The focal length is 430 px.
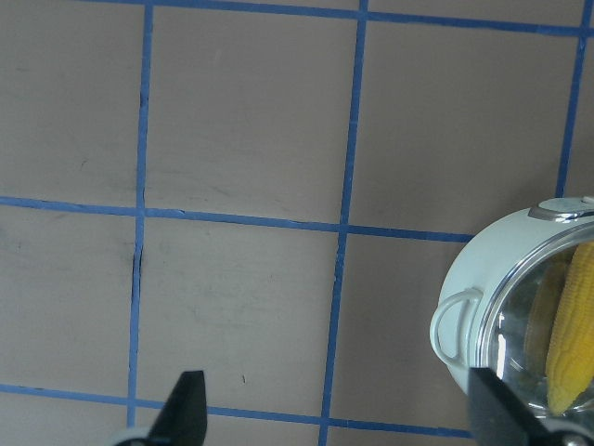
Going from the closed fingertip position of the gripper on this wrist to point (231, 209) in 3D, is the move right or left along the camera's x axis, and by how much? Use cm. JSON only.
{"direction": "left", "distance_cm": 9.3}

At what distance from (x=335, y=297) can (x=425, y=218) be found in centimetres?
14.0

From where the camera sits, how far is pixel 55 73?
49.5 centimetres

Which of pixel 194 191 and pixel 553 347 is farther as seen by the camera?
pixel 194 191

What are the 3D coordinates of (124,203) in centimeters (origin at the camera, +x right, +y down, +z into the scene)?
(-20.8, -2.2, 50.8)

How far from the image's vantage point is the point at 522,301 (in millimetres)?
475

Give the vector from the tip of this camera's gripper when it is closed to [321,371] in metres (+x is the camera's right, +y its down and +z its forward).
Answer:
(0.013, 0.122, 0.359)

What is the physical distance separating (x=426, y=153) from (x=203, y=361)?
36.3cm

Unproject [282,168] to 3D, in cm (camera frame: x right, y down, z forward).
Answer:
(-2.1, -6.2, 49.6)

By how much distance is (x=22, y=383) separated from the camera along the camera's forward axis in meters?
0.538

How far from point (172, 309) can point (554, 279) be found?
0.434m

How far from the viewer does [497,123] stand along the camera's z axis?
48.2 cm

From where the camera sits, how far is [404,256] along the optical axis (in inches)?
19.75

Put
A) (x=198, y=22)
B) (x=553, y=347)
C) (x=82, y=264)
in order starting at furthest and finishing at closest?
(x=82, y=264)
(x=198, y=22)
(x=553, y=347)

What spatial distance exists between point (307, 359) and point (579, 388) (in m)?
0.285

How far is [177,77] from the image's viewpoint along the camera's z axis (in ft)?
1.607

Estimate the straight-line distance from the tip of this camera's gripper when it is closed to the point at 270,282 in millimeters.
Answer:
354

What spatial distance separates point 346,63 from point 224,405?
432mm

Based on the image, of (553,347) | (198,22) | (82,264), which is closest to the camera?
(553,347)

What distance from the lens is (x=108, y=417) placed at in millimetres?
538

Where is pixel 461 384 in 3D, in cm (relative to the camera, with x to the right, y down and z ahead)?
(15.2, 15.4, 40.7)

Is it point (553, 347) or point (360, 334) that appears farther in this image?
point (360, 334)

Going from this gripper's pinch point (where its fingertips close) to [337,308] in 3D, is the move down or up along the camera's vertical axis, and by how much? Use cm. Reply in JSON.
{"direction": "down", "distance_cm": 4.4}

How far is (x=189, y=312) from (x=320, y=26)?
36.5 centimetres

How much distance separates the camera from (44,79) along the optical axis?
496 millimetres

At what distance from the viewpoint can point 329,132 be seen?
49.0 cm

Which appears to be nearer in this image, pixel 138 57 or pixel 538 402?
pixel 538 402
